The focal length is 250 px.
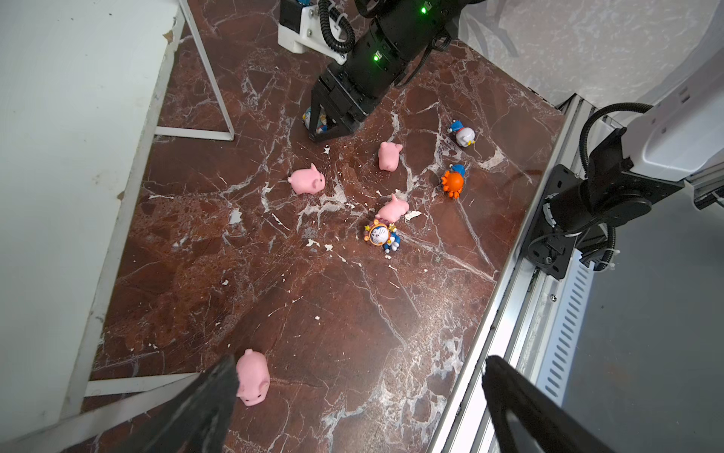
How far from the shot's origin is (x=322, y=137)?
0.35m

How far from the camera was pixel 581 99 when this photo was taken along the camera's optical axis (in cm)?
55.9

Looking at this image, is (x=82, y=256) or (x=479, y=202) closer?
(x=82, y=256)

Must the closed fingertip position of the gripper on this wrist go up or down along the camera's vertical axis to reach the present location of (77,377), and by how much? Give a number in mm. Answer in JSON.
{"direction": "down", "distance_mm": 19}

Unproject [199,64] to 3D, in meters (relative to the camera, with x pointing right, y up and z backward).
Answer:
(-0.250, 0.233, -0.393)

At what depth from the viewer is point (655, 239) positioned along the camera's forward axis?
1.484 feet

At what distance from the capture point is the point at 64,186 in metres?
0.15

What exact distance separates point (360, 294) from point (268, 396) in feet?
0.47

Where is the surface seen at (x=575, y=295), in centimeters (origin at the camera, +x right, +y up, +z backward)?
(32.5, -9.9, -38.3)

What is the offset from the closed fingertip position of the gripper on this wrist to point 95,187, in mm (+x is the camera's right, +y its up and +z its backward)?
(-159, 72, -59)

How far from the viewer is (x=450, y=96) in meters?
0.48

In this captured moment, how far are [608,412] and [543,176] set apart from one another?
335mm

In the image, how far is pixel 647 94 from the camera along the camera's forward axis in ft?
1.64

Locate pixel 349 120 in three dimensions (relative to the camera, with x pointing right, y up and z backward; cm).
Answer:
(-1.4, 11.9, -31.0)

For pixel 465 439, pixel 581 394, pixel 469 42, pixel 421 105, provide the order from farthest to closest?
1. pixel 469 42
2. pixel 421 105
3. pixel 581 394
4. pixel 465 439

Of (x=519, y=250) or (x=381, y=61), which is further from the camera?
(x=519, y=250)

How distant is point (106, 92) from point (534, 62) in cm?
72.8

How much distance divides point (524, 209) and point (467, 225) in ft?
0.38

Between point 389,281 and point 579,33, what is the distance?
23.24 inches

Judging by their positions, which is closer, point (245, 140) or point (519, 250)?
point (245, 140)

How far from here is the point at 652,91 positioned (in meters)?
0.49

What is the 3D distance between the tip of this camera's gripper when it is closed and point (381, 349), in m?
0.23

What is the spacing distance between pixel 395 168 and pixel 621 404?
428mm

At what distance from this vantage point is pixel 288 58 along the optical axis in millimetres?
434

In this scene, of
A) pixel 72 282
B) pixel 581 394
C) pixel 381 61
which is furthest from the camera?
pixel 581 394

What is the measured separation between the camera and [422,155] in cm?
42.0

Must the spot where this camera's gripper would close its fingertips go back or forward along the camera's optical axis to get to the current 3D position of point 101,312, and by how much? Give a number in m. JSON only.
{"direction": "forward", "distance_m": 0.044}
